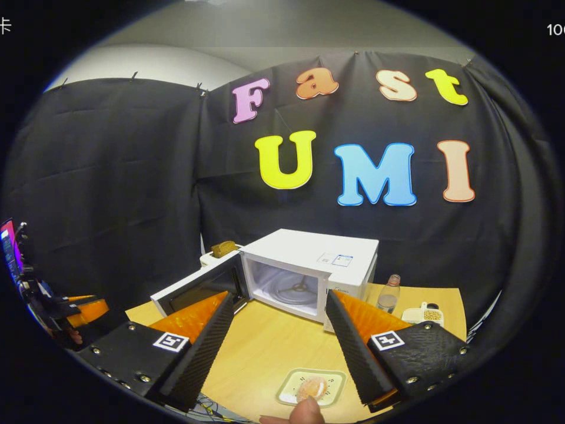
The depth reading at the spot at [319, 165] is 79.9 centimetres.
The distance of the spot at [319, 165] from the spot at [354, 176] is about 16.9 centimetres.
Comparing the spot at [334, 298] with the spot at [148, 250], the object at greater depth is the spot at [148, 250].
